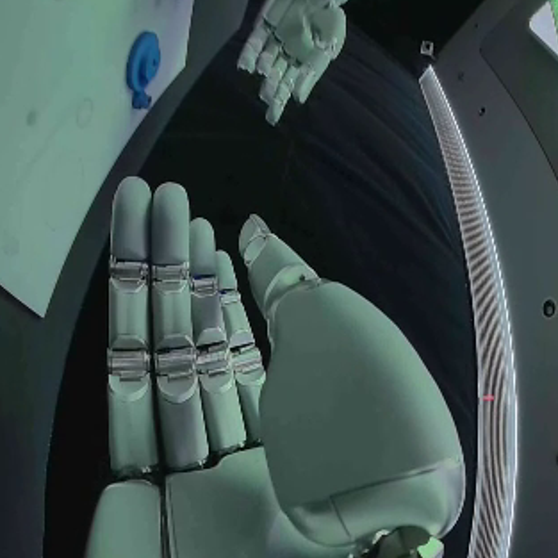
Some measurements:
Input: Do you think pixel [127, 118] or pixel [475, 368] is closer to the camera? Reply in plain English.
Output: Between pixel [127, 118] and pixel [475, 368], the one that comes first in depth is pixel [127, 118].
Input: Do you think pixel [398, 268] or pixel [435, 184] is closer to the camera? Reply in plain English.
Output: Between pixel [398, 268] and pixel [435, 184], the one that comes first in depth is pixel [398, 268].
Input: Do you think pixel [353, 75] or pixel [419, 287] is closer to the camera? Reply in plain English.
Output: Between pixel [353, 75] and pixel [419, 287], the one that comes first in depth is pixel [419, 287].
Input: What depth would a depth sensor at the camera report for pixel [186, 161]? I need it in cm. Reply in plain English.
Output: Seen from the camera, pixel [186, 161] lies at a depth of 78.8 cm.
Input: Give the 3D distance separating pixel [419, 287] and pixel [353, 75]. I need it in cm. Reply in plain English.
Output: Pixel [353, 75] lies at a distance from pixel [419, 287] of about 147.6 cm.
